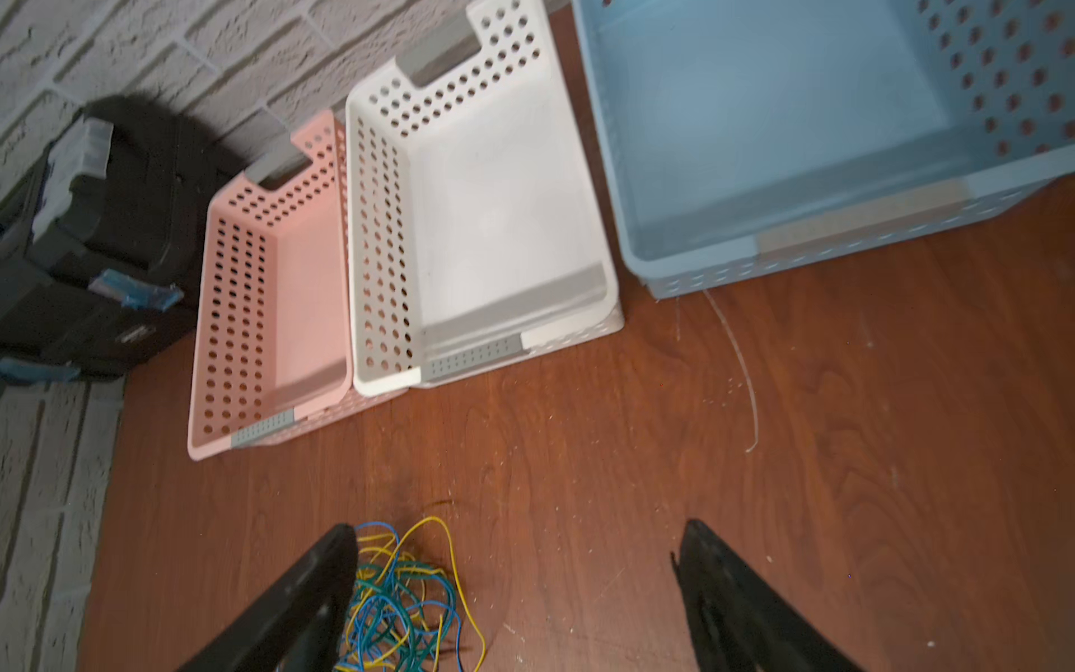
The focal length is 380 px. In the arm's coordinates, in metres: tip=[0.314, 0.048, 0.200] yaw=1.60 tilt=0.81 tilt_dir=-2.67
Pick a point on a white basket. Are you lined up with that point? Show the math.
White basket: at (483, 276)
Going straight down, the gripper lands at: (632, 473)
Gap right in the picture ~ -0.123 m
Gap up in the picture ~ 0.155 m
Picture right, in the arm's axes = (cos(yaw), sin(yaw)) = (cos(1.60), sin(1.60)) = (-0.029, 1.000)
Picture up, in the arm's axes = (-sin(yaw), cos(yaw)) = (-1.000, -0.029)
Move = gap right * picture right + gap up * picture up = -0.123 * (-0.029, 1.000) + 0.155 * (-1.000, -0.029) = (-0.151, -0.127) m
New position = tip + move = (0.314, 0.048) + (-0.151, -0.127) = (0.163, -0.079) m
Length of the move = sqrt((-0.151)**2 + (-0.127)**2) = 0.197 m
Lined up (within 0.02 m)? 0.197 >= 0.02, so no
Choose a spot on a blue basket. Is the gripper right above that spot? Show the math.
Blue basket: at (808, 131)
Going straight down, the gripper lands at: (632, 473)
Gap right in the picture ~ 0.132 m
Gap up in the picture ~ 0.214 m
Picture right, in the arm's axes = (cos(yaw), sin(yaw)) = (cos(1.60), sin(1.60)) = (-0.029, 1.000)
Picture up, in the arm's axes = (-sin(yaw), cos(yaw)) = (-1.000, -0.029)
Move = gap right * picture right + gap up * picture up = 0.132 * (-0.029, 1.000) + 0.214 * (-1.000, -0.029) = (-0.218, 0.126) m
New position = tip + move = (0.314, 0.048) + (-0.218, 0.126) = (0.096, 0.174) m
Length of the move = sqrt((-0.218)**2 + 0.126**2) = 0.252 m
Lined up (within 0.02 m)? 0.252 >= 0.02, so no
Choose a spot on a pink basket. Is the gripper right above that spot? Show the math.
Pink basket: at (274, 367)
Going straight down, the gripper lands at: (632, 473)
Gap right in the picture ~ -0.399 m
Gap up in the picture ~ 0.091 m
Picture right, in the arm's axes = (cos(yaw), sin(yaw)) = (cos(1.60), sin(1.60)) = (-0.029, 1.000)
Picture up, in the arm's axes = (-sin(yaw), cos(yaw)) = (-1.000, -0.029)
Move = gap right * picture right + gap up * picture up = -0.399 * (-0.029, 1.000) + 0.091 * (-1.000, -0.029) = (-0.079, -0.402) m
New position = tip + move = (0.314, 0.048) + (-0.079, -0.402) = (0.235, -0.354) m
Length of the move = sqrt((-0.079)**2 + (-0.402)**2) = 0.410 m
Lined up (within 0.02 m)? 0.410 >= 0.02, so no
